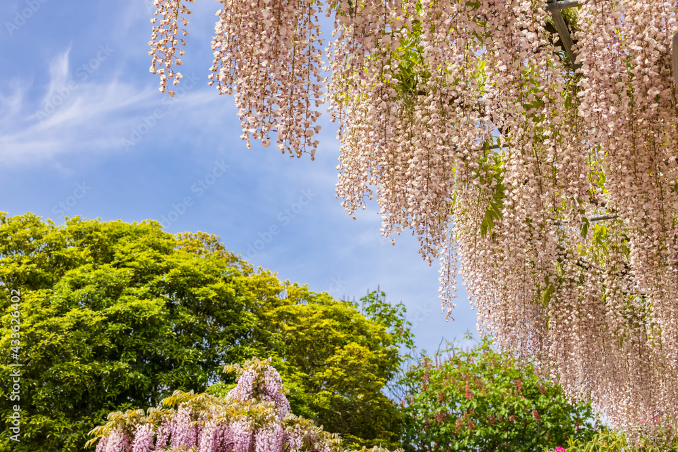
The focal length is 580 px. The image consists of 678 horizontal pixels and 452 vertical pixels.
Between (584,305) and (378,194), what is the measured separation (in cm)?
296

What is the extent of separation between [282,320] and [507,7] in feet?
28.6

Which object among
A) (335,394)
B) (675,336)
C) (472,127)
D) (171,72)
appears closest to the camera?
(171,72)

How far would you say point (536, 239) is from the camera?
447 centimetres

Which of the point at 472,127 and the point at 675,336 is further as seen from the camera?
the point at 675,336

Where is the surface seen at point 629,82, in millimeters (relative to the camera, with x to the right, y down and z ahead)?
(1623, -803, 3230)

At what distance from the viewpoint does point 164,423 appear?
518 centimetres

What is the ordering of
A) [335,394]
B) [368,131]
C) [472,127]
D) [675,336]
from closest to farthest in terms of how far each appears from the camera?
[472,127], [368,131], [675,336], [335,394]

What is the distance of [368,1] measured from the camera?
7.99 ft

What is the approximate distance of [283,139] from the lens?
97.1 inches

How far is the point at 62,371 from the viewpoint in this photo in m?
7.55

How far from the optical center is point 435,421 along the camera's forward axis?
11.0 metres

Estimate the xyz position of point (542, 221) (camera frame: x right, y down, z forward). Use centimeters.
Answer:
(149, -3, 424)

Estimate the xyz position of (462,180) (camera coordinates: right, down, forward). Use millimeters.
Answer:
(748, -274, 3494)

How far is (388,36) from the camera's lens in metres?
2.42

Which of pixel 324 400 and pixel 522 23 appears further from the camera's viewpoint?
pixel 324 400

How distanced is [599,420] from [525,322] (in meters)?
6.83

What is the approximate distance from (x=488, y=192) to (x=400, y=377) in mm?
8201

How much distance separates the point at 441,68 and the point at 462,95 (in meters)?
0.20

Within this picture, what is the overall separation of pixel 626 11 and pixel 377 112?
4.66ft

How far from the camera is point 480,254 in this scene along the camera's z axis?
519cm

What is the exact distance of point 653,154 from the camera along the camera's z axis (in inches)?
137

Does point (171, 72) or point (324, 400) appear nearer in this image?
point (171, 72)
